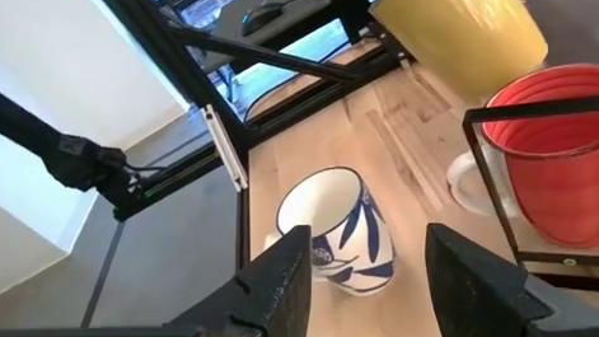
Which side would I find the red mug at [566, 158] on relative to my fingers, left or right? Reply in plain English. Relative to the gripper, the red mug at [566, 158] is on the right.
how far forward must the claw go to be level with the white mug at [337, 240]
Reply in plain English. The forward distance from the fingertips along the approach axis to the white mug at [337, 240] is 194 millimeters.
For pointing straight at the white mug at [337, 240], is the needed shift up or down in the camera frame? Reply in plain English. In the gripper's camera frame, the direction toward the white mug at [337, 240] is down.
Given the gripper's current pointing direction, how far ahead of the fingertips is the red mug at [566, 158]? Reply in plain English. Projected onto the approach axis, the distance from the fingertips to the red mug at [566, 158] comes to 109 millimeters.
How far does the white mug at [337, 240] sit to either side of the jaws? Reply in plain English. With respect to the gripper tips, the lateral displacement of the white mug at [337, 240] is 6 millimeters left.
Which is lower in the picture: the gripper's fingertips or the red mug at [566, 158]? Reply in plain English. The gripper's fingertips are lower in the picture.
